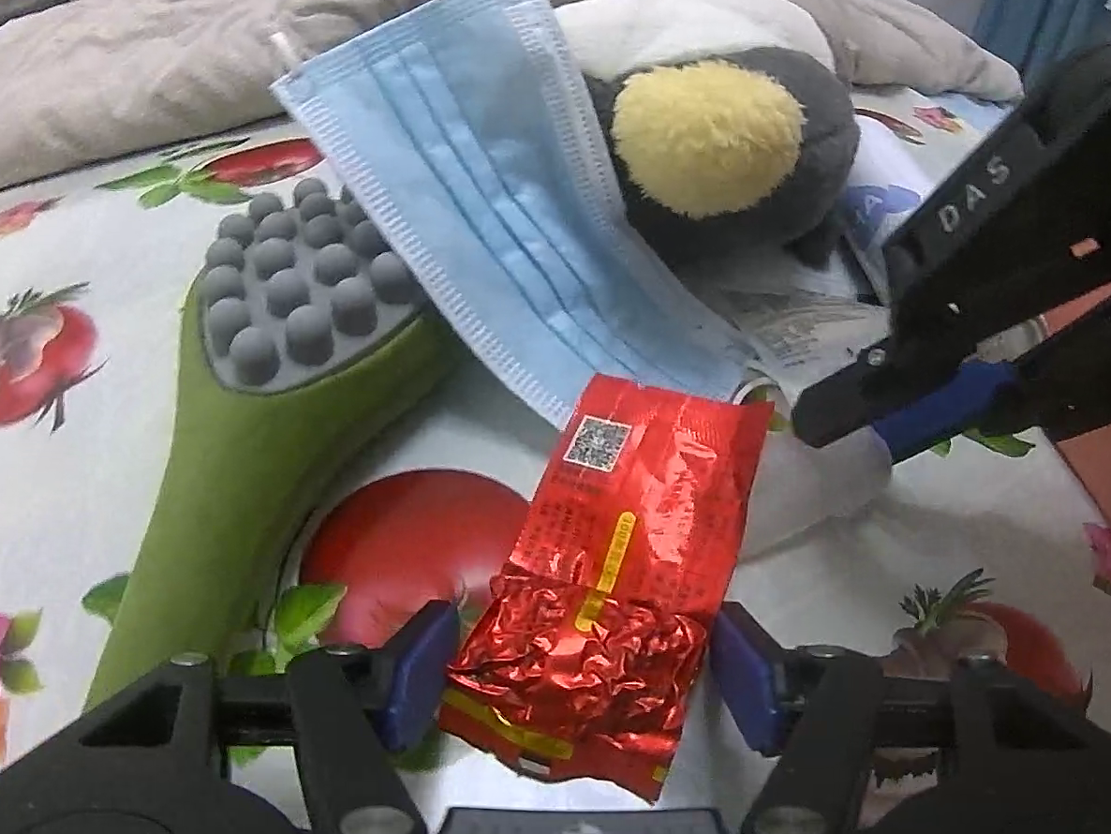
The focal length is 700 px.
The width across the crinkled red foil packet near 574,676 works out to 4.7 cm.
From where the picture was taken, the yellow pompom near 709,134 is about 18.5 cm away.
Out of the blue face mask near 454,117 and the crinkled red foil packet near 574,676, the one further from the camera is the blue face mask.
